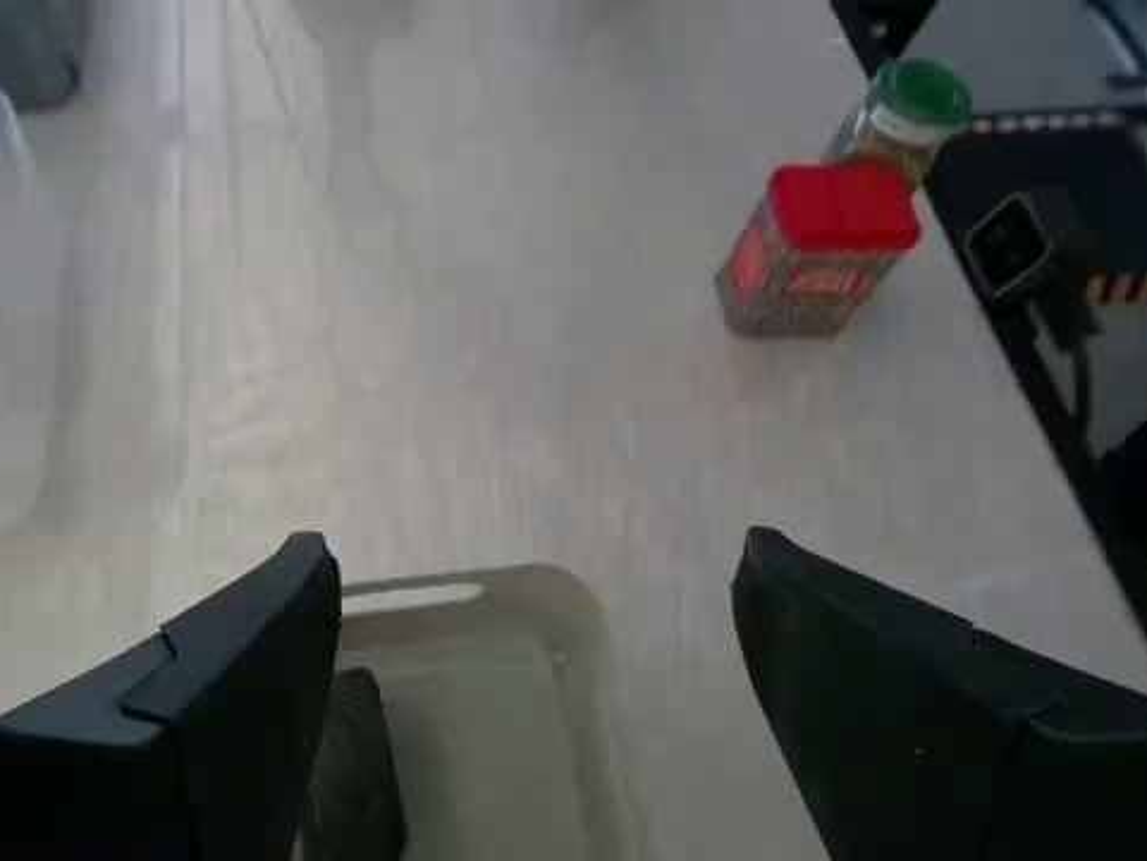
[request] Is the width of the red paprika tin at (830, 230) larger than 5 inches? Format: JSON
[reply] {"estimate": false}
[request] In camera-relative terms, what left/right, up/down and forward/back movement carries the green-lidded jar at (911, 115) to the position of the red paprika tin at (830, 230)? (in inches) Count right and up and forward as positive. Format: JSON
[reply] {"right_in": -1.6, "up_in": -2.1, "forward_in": -0.1}
